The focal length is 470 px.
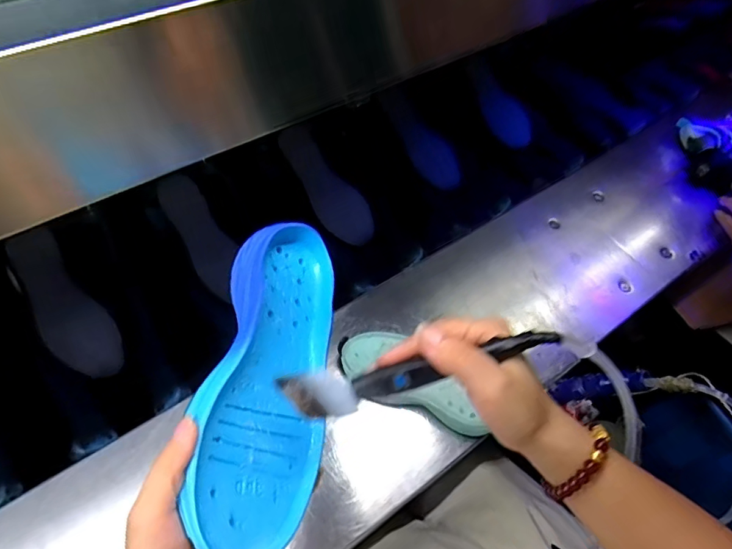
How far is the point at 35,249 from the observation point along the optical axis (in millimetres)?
626

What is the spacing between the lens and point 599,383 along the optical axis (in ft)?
1.498

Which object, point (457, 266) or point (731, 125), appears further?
point (731, 125)

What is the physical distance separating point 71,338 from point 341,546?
412mm

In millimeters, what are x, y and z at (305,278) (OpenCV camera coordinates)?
(-49, 3, 402)

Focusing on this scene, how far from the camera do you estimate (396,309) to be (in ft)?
2.062

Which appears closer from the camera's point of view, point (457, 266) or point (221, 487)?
point (221, 487)

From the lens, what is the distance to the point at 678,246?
0.689 meters

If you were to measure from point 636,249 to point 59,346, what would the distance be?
799 millimetres

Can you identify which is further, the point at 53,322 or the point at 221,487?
the point at 53,322

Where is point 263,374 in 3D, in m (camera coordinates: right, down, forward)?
(-0.071, 0.071, 0.342)

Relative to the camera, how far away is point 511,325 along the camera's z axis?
0.613m

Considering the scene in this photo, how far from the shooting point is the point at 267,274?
376 millimetres

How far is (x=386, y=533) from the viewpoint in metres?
0.542

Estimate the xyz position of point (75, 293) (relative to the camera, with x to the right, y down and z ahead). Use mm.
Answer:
(-361, 24, 627)

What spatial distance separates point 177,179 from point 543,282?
52.9 centimetres

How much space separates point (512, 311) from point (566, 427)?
0.359 meters

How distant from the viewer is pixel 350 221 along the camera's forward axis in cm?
72.0

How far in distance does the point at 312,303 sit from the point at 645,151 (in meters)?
0.758

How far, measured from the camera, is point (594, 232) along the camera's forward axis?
70.4 centimetres

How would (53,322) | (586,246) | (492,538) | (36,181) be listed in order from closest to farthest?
(36,181)
(492,538)
(53,322)
(586,246)

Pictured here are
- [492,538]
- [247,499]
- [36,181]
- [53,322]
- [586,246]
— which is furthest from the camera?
[586,246]

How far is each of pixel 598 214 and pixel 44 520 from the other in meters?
0.796
